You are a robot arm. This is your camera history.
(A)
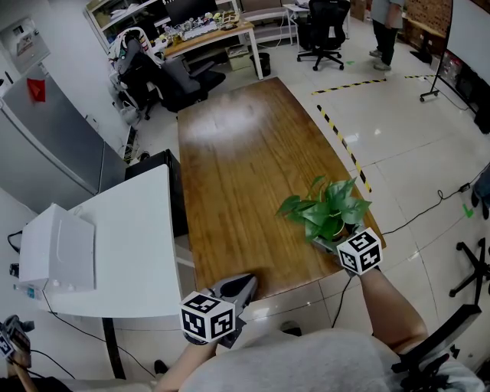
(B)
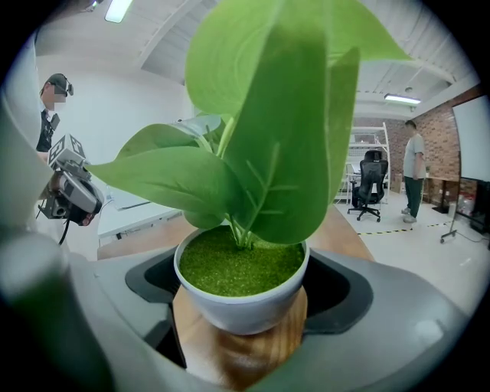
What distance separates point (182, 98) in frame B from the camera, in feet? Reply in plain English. In camera coordinates, point (182, 98) in frame B has a depth of 5.2 ft.
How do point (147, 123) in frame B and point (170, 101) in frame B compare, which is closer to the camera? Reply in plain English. Of point (147, 123) in frame B and point (170, 101) in frame B, nearest the camera position is point (147, 123) in frame B.
